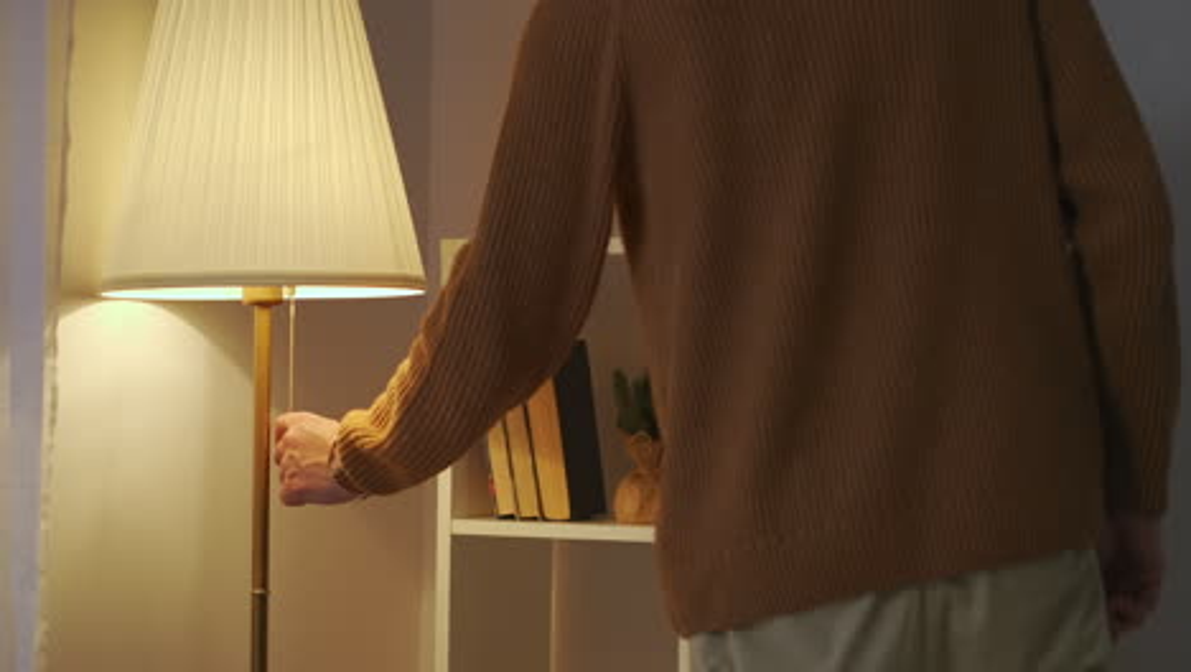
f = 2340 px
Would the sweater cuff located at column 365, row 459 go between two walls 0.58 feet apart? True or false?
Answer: True
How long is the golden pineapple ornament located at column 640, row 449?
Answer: ~0.6 feet
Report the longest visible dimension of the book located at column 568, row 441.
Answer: ~0.7 feet
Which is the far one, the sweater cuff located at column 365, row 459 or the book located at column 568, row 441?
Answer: The book
